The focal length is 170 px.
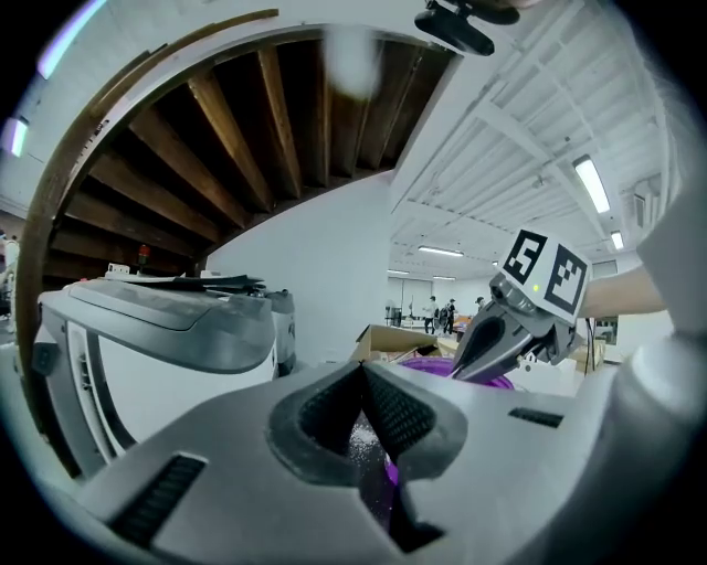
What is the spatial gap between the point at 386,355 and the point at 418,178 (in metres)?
1.679

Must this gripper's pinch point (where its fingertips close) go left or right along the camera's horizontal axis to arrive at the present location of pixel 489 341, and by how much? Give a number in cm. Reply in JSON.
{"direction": "right", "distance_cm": 16.3}

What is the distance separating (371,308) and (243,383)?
1.370m

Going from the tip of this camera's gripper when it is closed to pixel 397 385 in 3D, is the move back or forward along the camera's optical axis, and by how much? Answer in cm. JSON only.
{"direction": "back", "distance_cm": 3.9}

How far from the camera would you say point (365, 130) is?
1.041 m

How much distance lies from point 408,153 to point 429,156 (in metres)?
0.189

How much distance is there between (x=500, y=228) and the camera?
8.324 feet

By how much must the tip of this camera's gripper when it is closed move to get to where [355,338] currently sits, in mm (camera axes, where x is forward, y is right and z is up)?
(1395, -31, -486)

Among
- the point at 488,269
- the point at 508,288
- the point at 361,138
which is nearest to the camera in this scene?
the point at 508,288

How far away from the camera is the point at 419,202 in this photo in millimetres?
2317

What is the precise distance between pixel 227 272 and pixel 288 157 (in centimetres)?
108.8

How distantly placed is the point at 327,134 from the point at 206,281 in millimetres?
1118

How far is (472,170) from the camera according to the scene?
4.807 ft

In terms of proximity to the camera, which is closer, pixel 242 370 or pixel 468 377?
pixel 468 377

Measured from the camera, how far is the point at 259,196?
3.478 feet

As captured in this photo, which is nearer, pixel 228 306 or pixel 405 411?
pixel 405 411

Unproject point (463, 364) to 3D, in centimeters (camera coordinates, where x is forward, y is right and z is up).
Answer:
(17.1, 12.9, -10.3)

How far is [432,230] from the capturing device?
10.227ft

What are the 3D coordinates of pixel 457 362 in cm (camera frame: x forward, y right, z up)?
(17.8, 12.6, -10.3)

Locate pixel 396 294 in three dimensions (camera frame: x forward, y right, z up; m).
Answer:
(4.885, 1.144, -0.403)

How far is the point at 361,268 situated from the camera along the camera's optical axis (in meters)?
1.535

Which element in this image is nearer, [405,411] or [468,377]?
[405,411]

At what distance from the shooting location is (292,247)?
4.564ft

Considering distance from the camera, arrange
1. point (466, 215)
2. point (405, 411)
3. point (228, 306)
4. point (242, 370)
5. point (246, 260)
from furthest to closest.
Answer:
point (466, 215) → point (246, 260) → point (228, 306) → point (242, 370) → point (405, 411)

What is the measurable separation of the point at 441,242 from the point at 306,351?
3613mm

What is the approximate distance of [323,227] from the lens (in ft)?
4.763

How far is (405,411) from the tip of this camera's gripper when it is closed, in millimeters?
52
